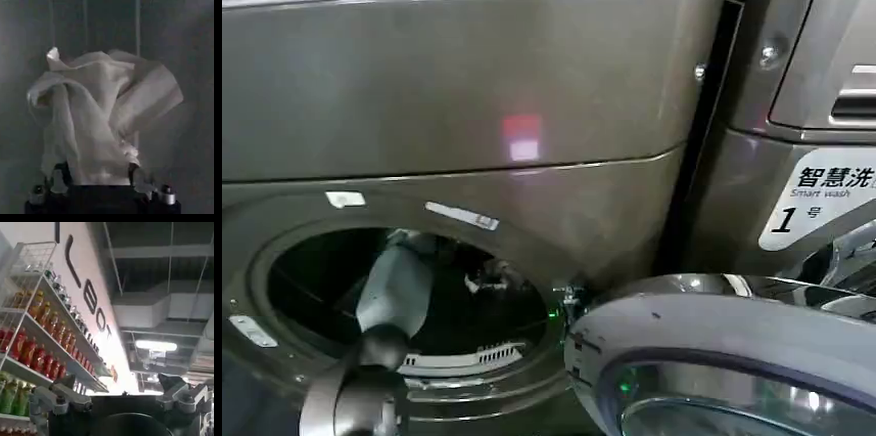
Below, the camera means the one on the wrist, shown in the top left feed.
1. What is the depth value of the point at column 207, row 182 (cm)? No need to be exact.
Estimated at 25 centimetres.
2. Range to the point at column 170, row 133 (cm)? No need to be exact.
It's roughly 26 centimetres from the lens.
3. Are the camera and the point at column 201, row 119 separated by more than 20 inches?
No
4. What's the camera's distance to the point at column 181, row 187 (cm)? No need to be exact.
Estimated at 25 centimetres.
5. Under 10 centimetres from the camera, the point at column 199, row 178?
No
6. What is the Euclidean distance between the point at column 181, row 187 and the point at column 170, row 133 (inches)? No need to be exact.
It comes to 3 inches.
